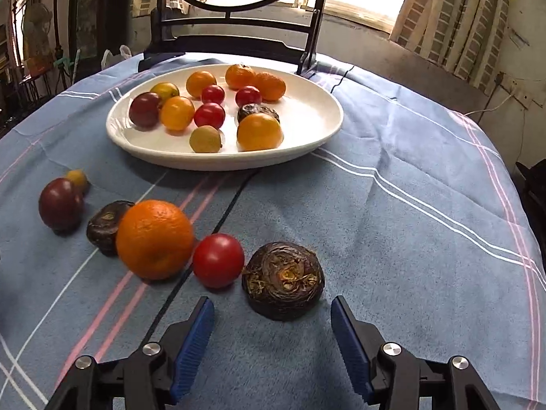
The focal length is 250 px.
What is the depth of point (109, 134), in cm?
16.7
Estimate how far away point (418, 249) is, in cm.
17.7
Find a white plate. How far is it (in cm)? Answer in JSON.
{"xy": [311, 116], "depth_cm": 25.9}
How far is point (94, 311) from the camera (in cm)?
11.6
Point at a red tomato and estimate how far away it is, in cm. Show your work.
Pixel: (217, 259)
Edges: (196, 276), (239, 243)
Size in the image = √((239 − 196)² + (276 − 243)²) = 54 px
Real size ≈ 2.9 cm
Distance from the camera = focal length × real size / size in the image = 250 × 2.9 / 54 = 13.4 cm
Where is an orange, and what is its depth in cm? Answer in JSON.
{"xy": [155, 235], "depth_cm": 11.4}
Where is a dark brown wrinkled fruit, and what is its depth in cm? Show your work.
Pixel: (282, 281)
Edges: (248, 263), (318, 299)
Size in the image = √((318 − 248)² + (299 − 263)²) = 79 px
Real size ≈ 4.1 cm
Distance from the camera = focal length × real size / size in the image = 250 × 4.1 / 79 = 13.0 cm
